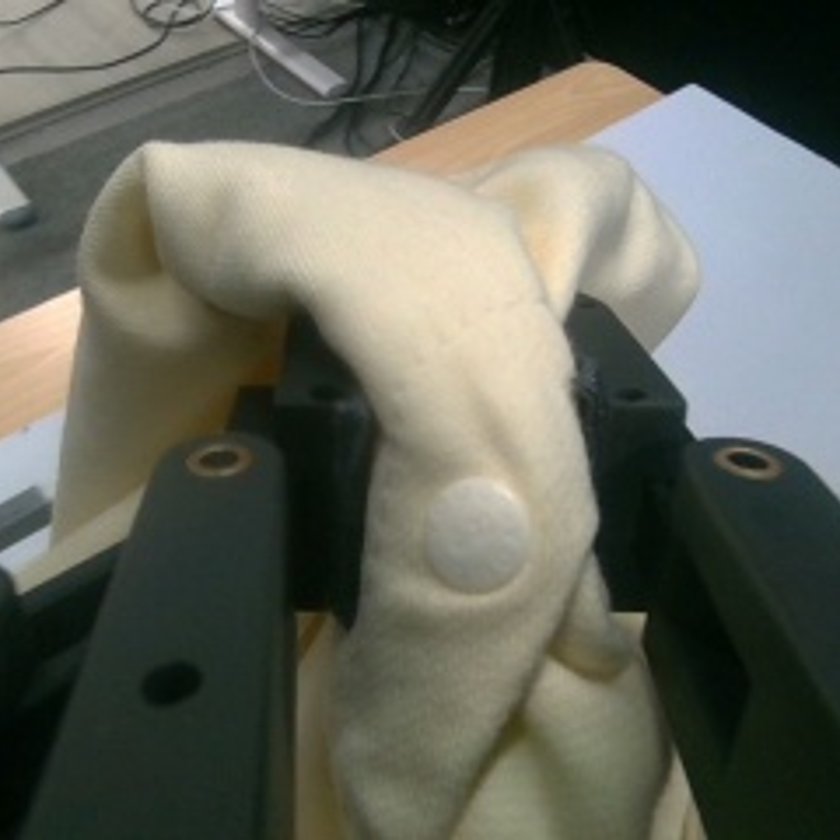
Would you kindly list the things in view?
In view are a cream fabric with a round white button, black gripper parts, a wooden table with a white sheet on it, and some cables and a white power strip in the background.
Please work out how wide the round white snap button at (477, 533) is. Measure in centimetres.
1.1 cm.
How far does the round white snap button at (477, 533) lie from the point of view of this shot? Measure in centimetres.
7.9 cm.
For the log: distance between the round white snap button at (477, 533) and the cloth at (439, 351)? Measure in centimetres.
2.0 cm.
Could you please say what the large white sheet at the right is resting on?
The wooden table
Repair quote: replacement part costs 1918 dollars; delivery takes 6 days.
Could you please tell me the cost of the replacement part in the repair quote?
The replacement part costs 1918 dollars.
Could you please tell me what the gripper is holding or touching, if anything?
A cream-coloured cloth
